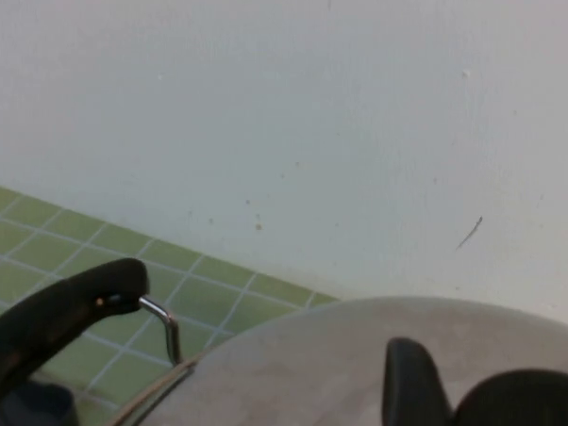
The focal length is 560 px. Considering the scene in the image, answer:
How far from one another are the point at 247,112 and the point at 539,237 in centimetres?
20.0

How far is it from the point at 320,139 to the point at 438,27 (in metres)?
0.10

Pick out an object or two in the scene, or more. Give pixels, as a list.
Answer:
- knob [523, 403]
- lid [292, 385]

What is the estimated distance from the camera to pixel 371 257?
0.41 metres

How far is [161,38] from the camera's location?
381 millimetres

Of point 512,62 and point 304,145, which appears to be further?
point 304,145

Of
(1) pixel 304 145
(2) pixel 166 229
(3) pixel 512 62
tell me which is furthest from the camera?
(2) pixel 166 229

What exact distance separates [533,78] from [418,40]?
0.203ft

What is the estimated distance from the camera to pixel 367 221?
1.282 ft

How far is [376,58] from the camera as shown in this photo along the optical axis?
0.33 metres

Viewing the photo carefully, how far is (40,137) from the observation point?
49.3 cm

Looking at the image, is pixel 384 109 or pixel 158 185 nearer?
pixel 384 109

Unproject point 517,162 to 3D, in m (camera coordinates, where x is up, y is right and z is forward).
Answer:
(0.028, 0.131, 0.323)

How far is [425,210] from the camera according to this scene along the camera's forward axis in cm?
36.6

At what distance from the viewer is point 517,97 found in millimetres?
304

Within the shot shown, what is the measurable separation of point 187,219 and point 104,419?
0.588 feet

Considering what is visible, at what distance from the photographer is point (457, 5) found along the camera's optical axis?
0.29 m

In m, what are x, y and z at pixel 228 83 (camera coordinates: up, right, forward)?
(0.086, -0.036, 0.377)
